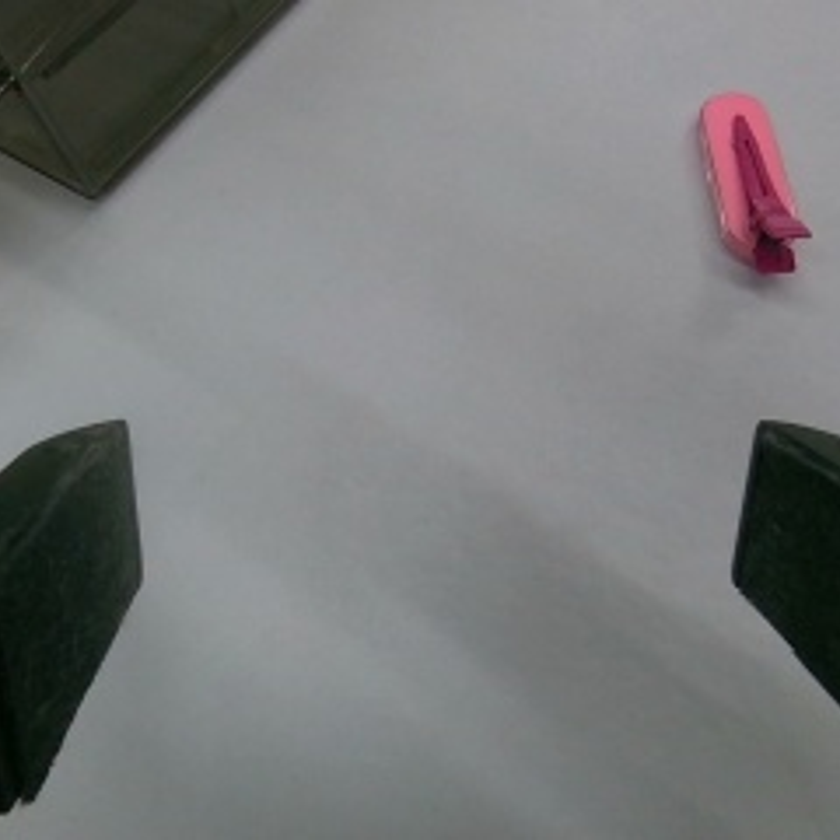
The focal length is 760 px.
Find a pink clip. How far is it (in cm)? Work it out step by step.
Location: (761, 225)
Endpoints: (716, 198), (785, 173)
Size in pixels = sqrt((785 - 716)^2 + (198 - 173)^2) = 73 px
True size ≈ 1.6 cm
Distance = focal length * true size / size in pixels = 760 * 1.6 / 73 = 16.7 cm
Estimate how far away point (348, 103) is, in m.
0.197
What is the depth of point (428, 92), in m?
0.196
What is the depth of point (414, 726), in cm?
13.1
